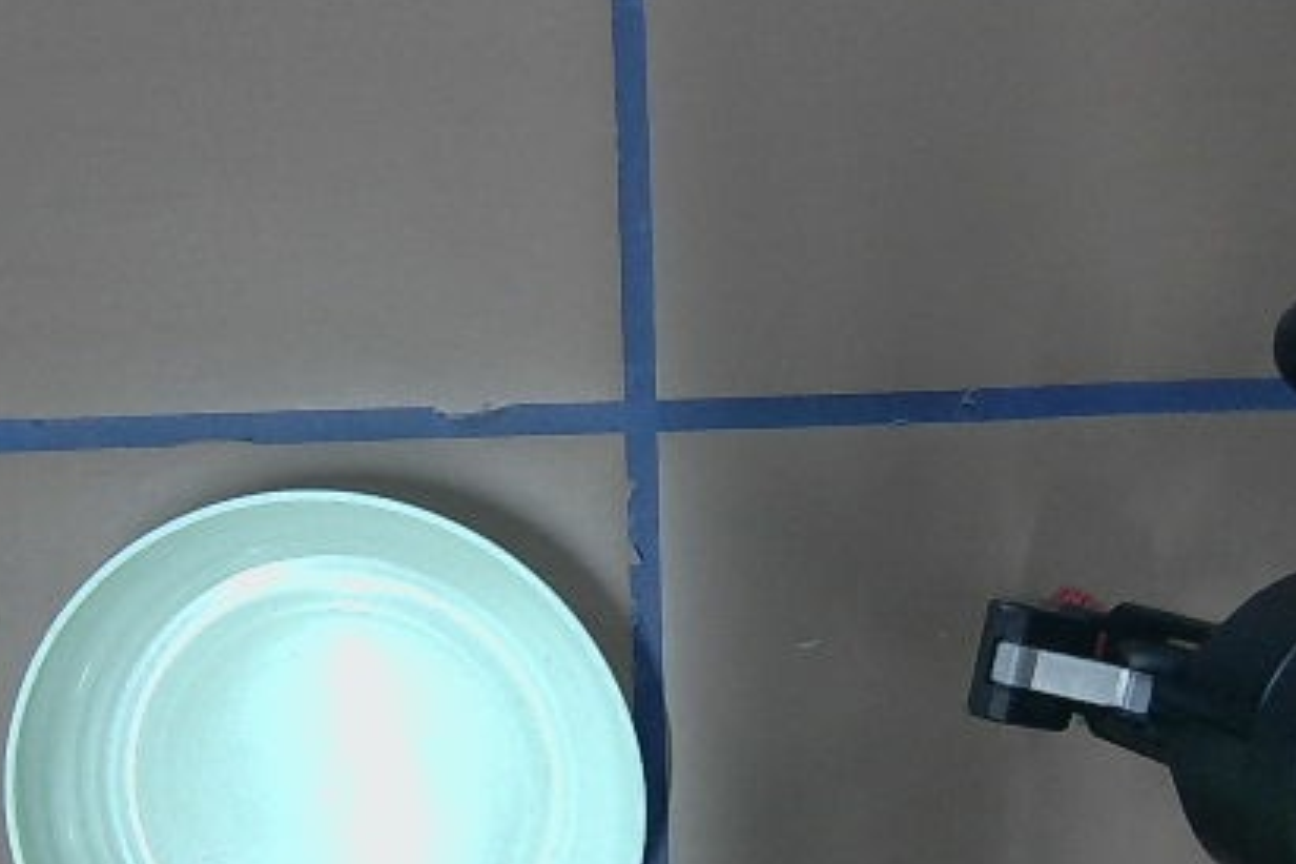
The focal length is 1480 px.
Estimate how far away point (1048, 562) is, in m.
0.46
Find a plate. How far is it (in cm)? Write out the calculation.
Location: (316, 723)
Edges: (12, 736), (642, 850)
Apparent span = √((642 − 12)² + (850 − 736)²) = 640 px
True span ≈ 19.7 cm
Depth = focal length × true span ÷ apparent span = 1480 × 19.7 ÷ 640 = 45.6 cm
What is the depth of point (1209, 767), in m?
0.29
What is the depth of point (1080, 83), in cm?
42.8
